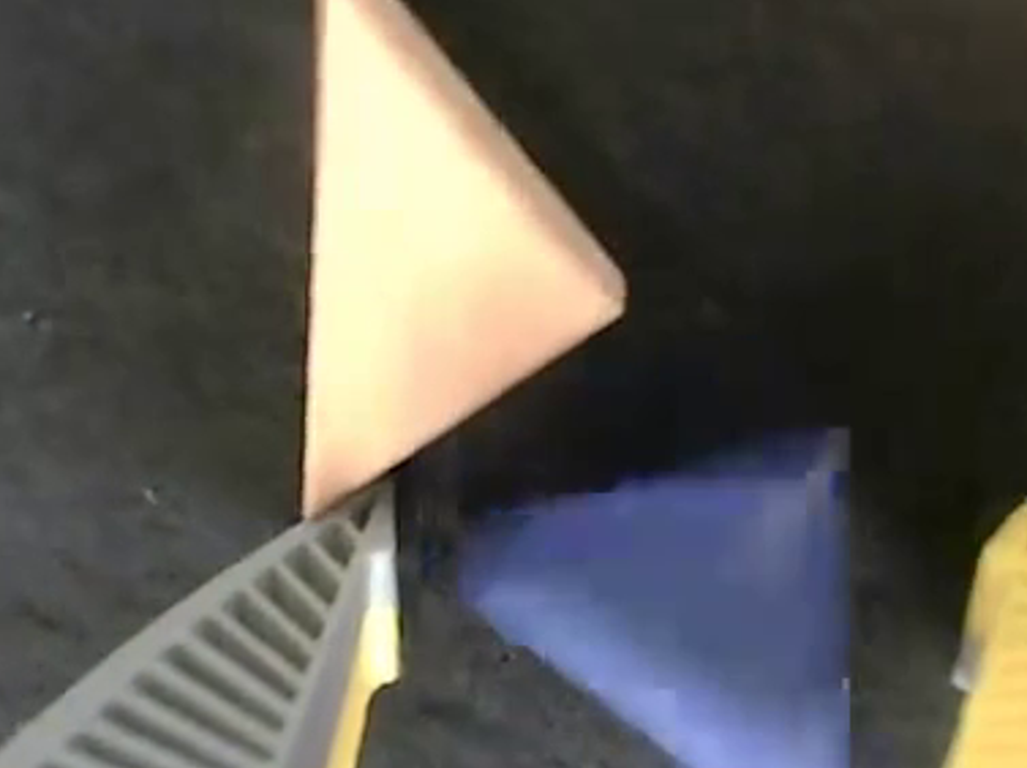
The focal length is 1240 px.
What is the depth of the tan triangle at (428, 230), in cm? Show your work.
True span ≈ 2.3 cm
Endpoints: (311, 228), (591, 234)
Span in pixels = √((591 − 311)² + (234 − 228)²) = 280 px
Distance from the camera = focal length × true span ÷ span in pixels = 1240 × 2.3 ÷ 280 = 10.2 cm
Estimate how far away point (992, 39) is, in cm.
9.6
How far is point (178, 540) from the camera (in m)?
0.120
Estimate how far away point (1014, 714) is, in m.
0.093
